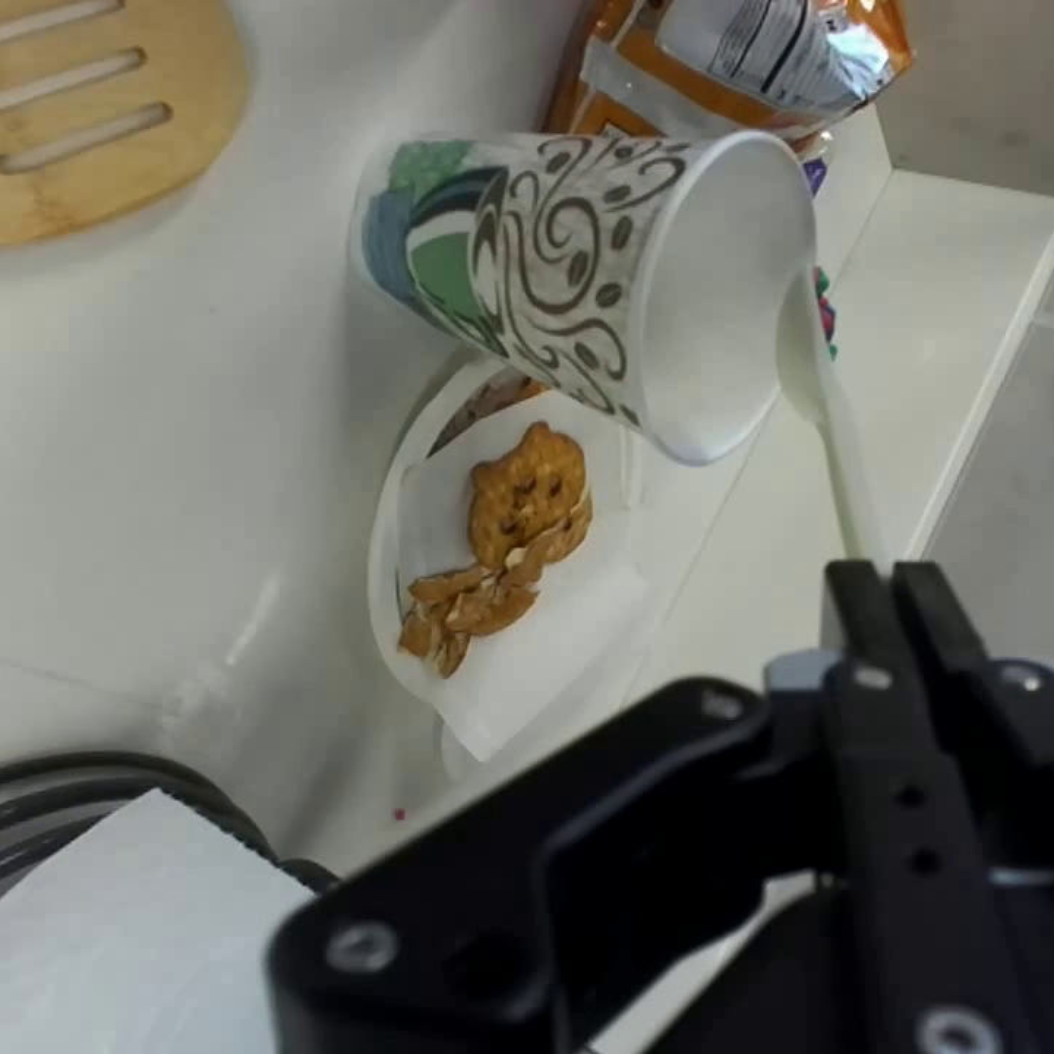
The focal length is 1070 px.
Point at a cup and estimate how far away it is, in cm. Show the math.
Pixel: (602, 253)
Edges: (581, 137), (584, 405)
Size in the image = sqrt((584 - 581)**2 + (405 - 137)**2) = 268 px
True size ~ 6.8 cm
Distance from the camera = focal length * true size / size in the image = 1070 * 6.8 / 268 = 27.1 cm
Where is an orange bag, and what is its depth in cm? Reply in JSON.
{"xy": [687, 68], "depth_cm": 34.2}
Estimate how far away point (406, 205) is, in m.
0.297
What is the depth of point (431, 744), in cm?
42.1
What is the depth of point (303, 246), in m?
0.298
